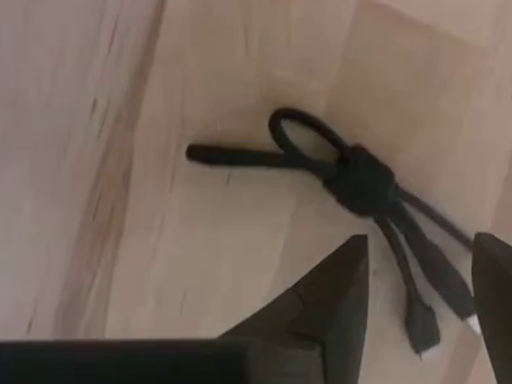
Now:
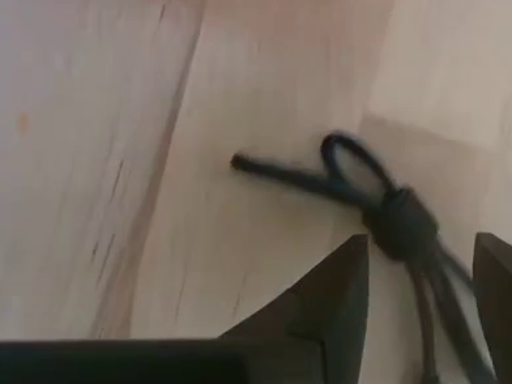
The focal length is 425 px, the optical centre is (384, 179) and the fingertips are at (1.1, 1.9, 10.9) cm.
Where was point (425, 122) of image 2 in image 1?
[417, 15]
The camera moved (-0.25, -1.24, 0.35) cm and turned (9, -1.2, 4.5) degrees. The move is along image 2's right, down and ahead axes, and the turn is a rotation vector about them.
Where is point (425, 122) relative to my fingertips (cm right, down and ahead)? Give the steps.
Same point in image 1: (417, 15)
Lens distortion: small
Corrected for the turn = (417, 15) rotated by (-9, 1.2, -4.5) degrees = (414, 85)
Disparity in y = 85 − 122 = -37 px
Pixels from centre = 85 − 179 = -94 px
Depth = (focal length × move down − pixels from centre × move ahead) ÷ disparity = (425 × (-1.24) − (-94) × 0.35) ÷ (-37) = (-527 − (-32.9)) ÷ (-37) = -494.1 ÷ (-37) = 13.4 cm
Right of the camera = (x − centre x) × depth ÷ focal length = (425 − 384) × 13.4 ÷ 425 = 1.3 cm
Down from the camera = (y − centre y) × depth ÷ focal length = (122 − 179) × 13.4 ÷ 425 = -1.8 cm
Offset = (right, down, depth) − fingertips = (1.3, -1.8, 13.4) − (1.1, 1.9, 10.9) = (0.2, -3.7, 2.5) cm
Would the fingertips close on that exact spot? no
